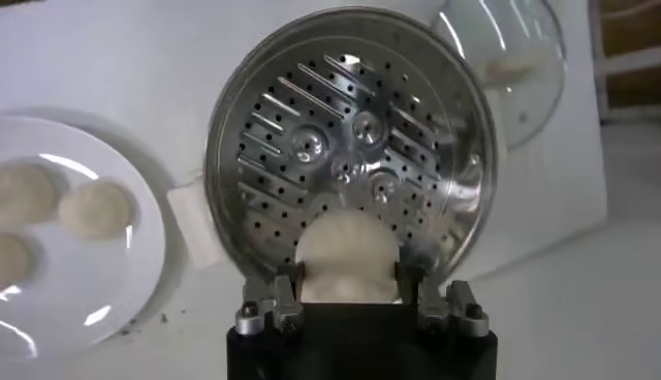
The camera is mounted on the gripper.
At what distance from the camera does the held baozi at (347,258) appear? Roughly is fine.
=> 23 cm.
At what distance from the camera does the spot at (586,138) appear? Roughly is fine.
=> 64 cm.
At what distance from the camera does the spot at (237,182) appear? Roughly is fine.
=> 36 cm.
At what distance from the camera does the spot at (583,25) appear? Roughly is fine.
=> 60 cm.
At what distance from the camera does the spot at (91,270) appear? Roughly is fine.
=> 47 cm.
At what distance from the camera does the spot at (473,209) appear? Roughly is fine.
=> 36 cm.
